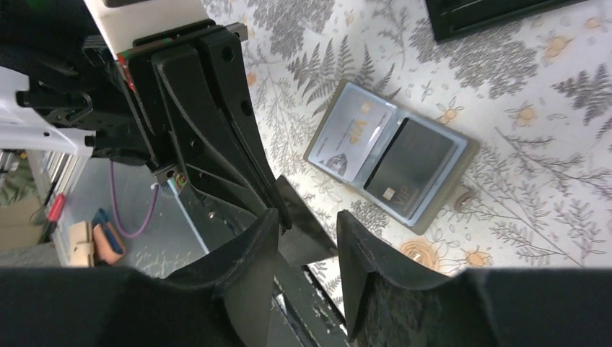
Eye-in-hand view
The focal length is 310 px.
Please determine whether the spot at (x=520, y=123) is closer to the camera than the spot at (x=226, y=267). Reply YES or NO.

NO

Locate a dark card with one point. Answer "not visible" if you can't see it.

(x=404, y=168)

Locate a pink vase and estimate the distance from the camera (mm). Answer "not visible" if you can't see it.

not visible

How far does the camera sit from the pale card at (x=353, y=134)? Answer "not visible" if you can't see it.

333 millimeters

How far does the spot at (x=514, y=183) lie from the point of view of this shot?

267 millimeters

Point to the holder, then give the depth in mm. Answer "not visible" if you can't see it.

(x=450, y=163), 287 millimeters

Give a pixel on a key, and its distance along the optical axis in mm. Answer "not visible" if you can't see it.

not visible

